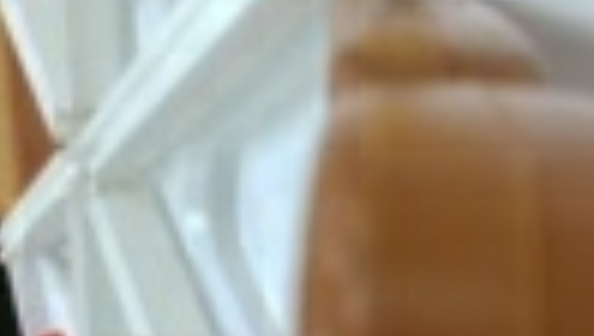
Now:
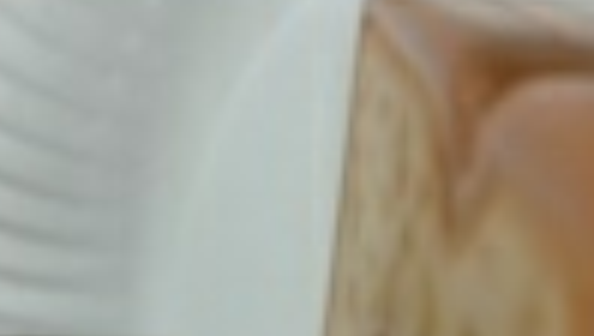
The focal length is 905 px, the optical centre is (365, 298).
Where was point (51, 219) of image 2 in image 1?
out of view
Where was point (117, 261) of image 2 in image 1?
out of view
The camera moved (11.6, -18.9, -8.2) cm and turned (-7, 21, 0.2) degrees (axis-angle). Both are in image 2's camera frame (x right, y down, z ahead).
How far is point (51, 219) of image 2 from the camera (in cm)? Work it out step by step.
Match in image 1: out of view, so can't triangulate
Depth by eye ≈ 14.4 cm
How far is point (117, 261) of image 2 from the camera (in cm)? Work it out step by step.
Match in image 1: out of view, so can't triangulate
Depth by eye ≈ 14.5 cm
